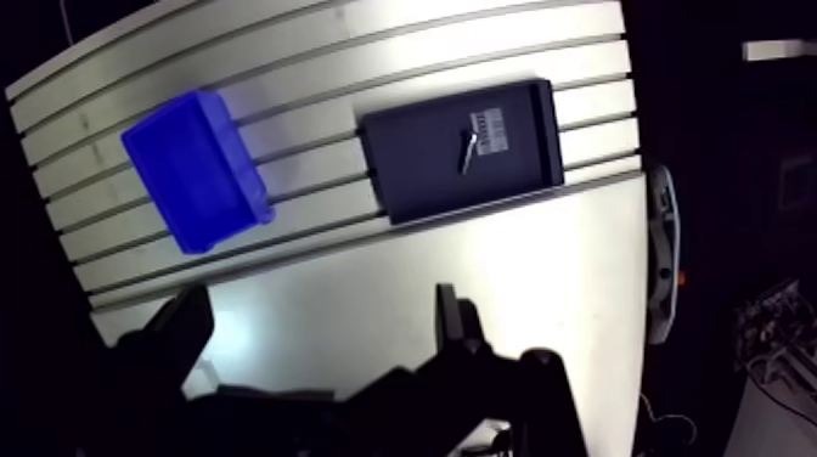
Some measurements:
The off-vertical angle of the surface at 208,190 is 87 deg.
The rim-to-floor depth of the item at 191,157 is 0.071 metres.
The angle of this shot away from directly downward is 20 deg.
